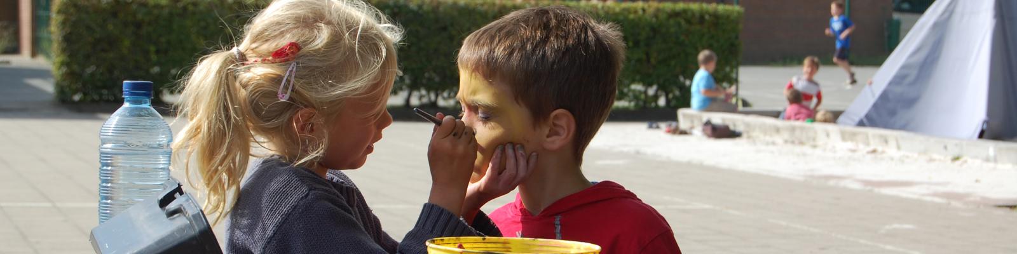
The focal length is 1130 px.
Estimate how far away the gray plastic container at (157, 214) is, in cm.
208.6
